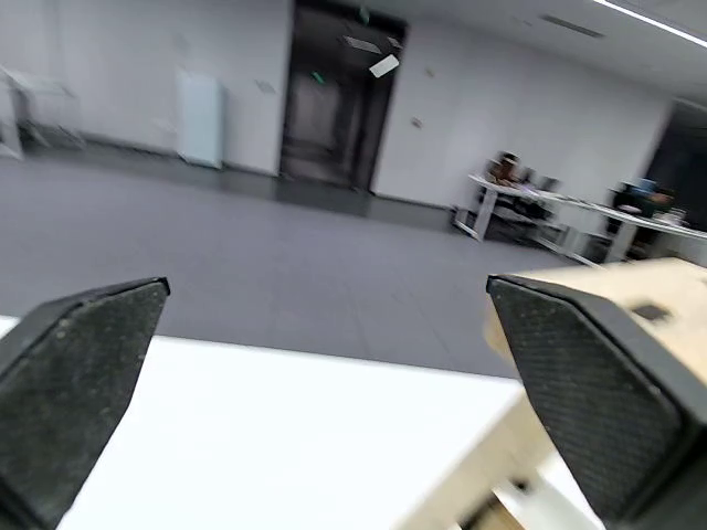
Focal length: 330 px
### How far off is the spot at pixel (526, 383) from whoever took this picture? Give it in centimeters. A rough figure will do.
8 cm.

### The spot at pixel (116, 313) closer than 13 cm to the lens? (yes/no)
Yes.

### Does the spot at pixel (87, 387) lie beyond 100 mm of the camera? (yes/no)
No.

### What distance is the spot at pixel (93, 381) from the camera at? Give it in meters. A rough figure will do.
0.07 m.

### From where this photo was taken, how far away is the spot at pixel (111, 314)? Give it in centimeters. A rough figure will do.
7 cm.

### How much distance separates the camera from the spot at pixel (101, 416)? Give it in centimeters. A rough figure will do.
7 cm.

